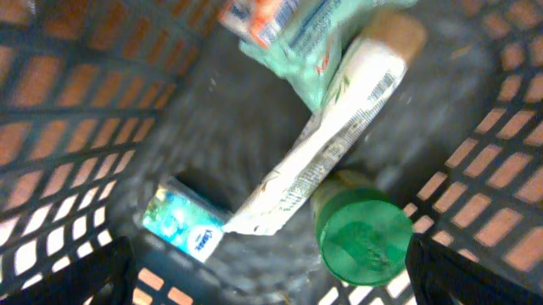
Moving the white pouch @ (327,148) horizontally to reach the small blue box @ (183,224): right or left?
Left.
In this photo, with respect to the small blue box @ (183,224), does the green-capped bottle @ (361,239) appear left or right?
Right.
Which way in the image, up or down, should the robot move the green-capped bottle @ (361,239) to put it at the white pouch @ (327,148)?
Up.
